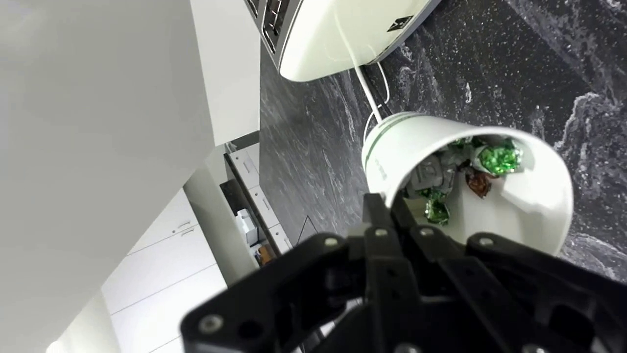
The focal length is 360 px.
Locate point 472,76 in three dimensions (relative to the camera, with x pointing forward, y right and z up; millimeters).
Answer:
(385, 167, 108)

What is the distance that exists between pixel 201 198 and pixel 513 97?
4.025 meters

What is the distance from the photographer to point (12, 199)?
581mm

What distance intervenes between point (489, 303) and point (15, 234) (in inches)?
30.35

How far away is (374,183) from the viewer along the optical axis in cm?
18.6

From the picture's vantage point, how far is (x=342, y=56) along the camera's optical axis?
0.435 m

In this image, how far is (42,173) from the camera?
612mm

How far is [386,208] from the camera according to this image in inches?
5.93

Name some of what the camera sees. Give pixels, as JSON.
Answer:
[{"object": "white cord", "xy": [366, 90]}]

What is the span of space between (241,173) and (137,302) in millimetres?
1585

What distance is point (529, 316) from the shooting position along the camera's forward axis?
79 mm

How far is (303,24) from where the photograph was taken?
1.125 ft

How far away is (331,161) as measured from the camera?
800mm

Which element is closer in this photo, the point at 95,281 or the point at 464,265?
the point at 464,265

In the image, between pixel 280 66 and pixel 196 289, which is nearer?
pixel 280 66

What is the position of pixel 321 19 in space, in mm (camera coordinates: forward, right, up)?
(335, 5, 147)

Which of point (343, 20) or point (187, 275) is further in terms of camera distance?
point (187, 275)

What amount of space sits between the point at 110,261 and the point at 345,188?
0.619 meters
